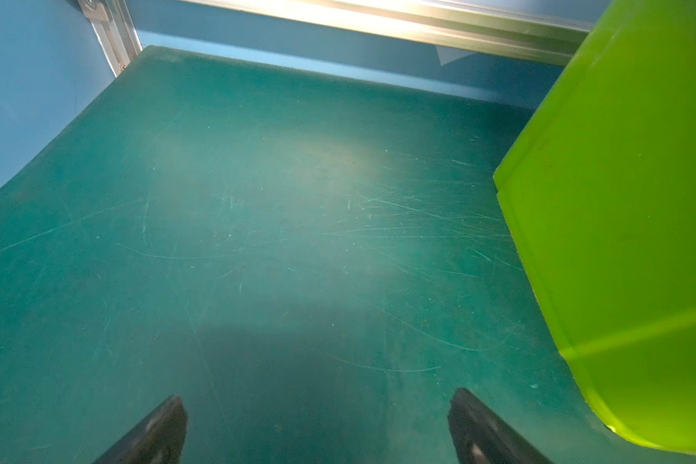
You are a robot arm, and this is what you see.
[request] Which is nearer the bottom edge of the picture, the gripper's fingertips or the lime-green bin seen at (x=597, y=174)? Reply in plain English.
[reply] The gripper's fingertips are nearer the bottom of the picture than the lime-green bin seen at (x=597, y=174).
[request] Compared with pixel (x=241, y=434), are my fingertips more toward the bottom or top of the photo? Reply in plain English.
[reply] The fingertips are closer to the top edge than pixel (x=241, y=434).
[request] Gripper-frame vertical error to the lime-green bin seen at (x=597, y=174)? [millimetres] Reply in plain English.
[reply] Move 51 millimeters up.
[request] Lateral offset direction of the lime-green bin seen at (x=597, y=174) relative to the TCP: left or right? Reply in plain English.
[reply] My answer: right.
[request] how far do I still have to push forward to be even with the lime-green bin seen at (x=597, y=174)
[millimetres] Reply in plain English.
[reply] The lime-green bin seen at (x=597, y=174): 94 millimeters.
